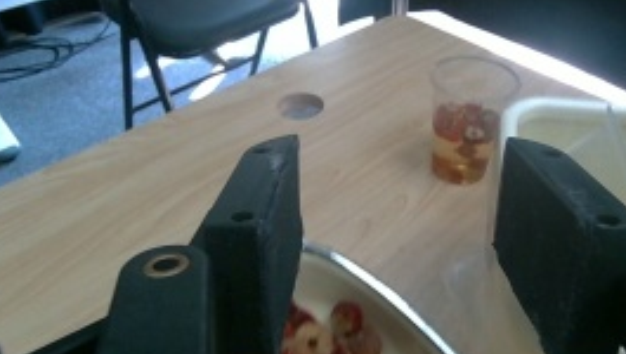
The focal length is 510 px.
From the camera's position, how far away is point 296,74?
1.935 feet

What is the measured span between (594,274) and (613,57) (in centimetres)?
140.3

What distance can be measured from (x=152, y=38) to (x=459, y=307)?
0.918 metres

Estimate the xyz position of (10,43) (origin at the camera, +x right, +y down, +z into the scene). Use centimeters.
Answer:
(-111.2, -49.5, 196.7)

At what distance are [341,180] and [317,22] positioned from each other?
58.29 inches

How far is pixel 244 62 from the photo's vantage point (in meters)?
1.691

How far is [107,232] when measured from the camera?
423mm

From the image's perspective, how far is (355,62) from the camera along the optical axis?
0.606 metres

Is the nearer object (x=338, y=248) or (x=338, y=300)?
(x=338, y=300)

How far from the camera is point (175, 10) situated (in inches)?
44.50

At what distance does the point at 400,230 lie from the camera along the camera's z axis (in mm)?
407

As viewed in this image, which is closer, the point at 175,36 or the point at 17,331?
the point at 17,331

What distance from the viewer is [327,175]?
46.0cm

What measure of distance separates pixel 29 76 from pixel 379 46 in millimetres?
1614

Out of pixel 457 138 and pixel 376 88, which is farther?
pixel 376 88

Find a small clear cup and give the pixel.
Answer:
(468, 133)

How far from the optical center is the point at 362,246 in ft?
1.302

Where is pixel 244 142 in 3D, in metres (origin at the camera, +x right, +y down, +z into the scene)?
(-0.065, -0.033, 0.500)
